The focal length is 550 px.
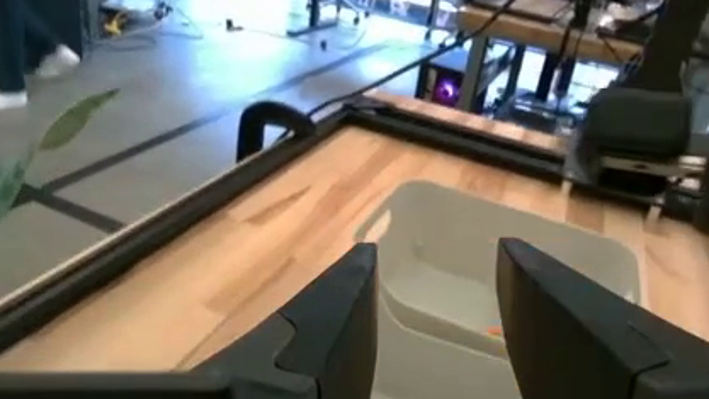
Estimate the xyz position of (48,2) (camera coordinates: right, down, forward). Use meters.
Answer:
(-1.733, -1.121, 3.140)

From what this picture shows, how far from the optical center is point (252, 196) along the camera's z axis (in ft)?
1.895

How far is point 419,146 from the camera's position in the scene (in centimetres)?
76.1

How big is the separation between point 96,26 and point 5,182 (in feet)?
12.954

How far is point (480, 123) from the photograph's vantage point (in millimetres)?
880

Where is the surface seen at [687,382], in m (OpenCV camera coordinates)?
(0.033, 0.018, 0.054)

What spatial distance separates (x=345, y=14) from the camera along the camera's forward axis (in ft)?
16.936

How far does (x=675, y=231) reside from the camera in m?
0.633

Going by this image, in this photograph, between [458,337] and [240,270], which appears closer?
[458,337]

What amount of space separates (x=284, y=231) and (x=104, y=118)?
257.8cm

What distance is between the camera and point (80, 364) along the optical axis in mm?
361

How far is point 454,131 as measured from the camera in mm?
790

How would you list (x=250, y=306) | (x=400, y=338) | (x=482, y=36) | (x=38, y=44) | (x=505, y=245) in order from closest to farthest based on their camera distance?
(x=505, y=245)
(x=400, y=338)
(x=250, y=306)
(x=482, y=36)
(x=38, y=44)

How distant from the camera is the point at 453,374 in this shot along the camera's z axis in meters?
0.339

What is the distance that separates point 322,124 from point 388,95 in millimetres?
216

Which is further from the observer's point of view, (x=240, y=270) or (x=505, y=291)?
(x=240, y=270)

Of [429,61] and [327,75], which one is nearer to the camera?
[429,61]

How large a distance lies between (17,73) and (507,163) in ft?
9.594

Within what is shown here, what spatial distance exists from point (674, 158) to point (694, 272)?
42.4 centimetres

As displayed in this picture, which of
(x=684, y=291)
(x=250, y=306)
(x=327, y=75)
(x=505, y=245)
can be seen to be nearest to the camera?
(x=505, y=245)

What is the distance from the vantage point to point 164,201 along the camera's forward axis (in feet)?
7.099

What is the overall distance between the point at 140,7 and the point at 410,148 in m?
4.256

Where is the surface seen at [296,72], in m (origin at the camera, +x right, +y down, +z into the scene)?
(-0.404, -0.902, 3.874)
